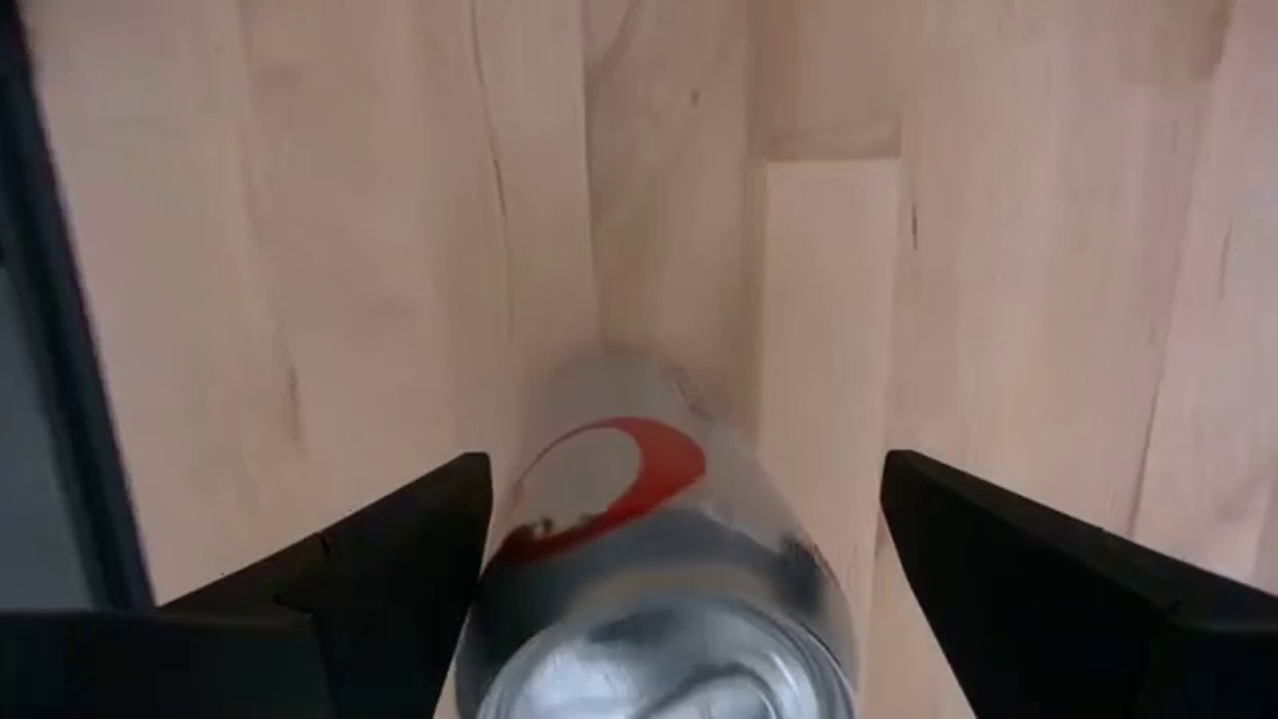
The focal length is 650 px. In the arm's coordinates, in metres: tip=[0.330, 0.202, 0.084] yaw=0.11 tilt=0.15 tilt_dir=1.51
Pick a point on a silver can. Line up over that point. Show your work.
Silver can: at (659, 610)
Where the gripper would land: (698, 472)
Error right in the image ≈ -0.009 m
Error up in the image ≈ -0.005 m
Image right, in the arm's axes = (cos(yaw), sin(yaw)) = (cos(0.11), sin(0.11)) = (0.994, 0.110)
Image up, in the arm's axes = (-sin(yaw), cos(yaw)) = (-0.110, 0.994)
Move = error right × image right + error up × image up = -0.009 × (0.994, 0.110) + (-0.005) × (-0.110, 0.994) = (-0.008, -0.006) m
Goal = tip + move = (0.330, 0.202) + (-0.008, -0.006) = (0.322, 0.196) m
Length of the move = √((-0.008)² + (-0.006)²) = 0.010 m
Lined up before the move (within 0.02 m)? 0.010 < 0.02, so yes
